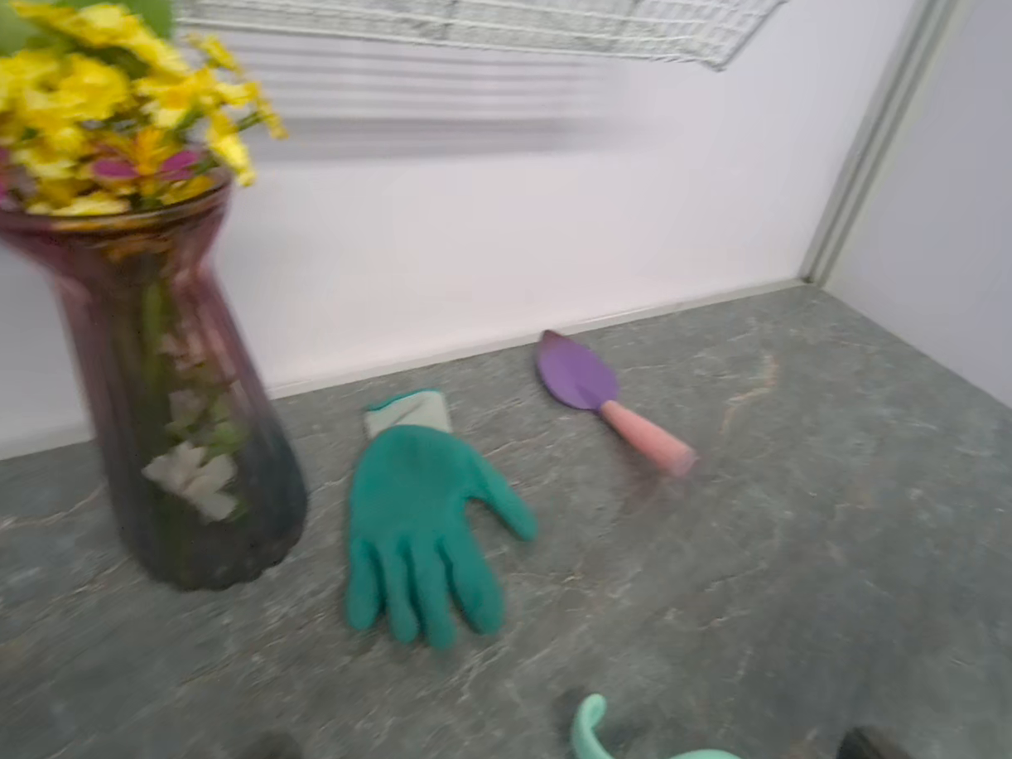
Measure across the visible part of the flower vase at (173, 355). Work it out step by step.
Physical span: about 19.9 cm
Opposite edges: (103, 215), (277, 563)
Span in pixels = sqrt((277 - 103)^2 + (563 - 215)^2) = 389 px
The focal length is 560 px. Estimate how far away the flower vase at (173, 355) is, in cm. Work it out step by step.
Depth = focal length * physical span / span in pixels = 560 * 19.9 / 389 = 28.6 cm
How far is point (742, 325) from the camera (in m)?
0.69
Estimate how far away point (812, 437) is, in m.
0.54
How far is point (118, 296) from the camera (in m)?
0.24
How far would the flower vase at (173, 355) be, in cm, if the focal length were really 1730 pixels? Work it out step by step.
Depth = focal length * physical span / span in pixels = 1730 * 19.9 / 389 = 88.5 cm
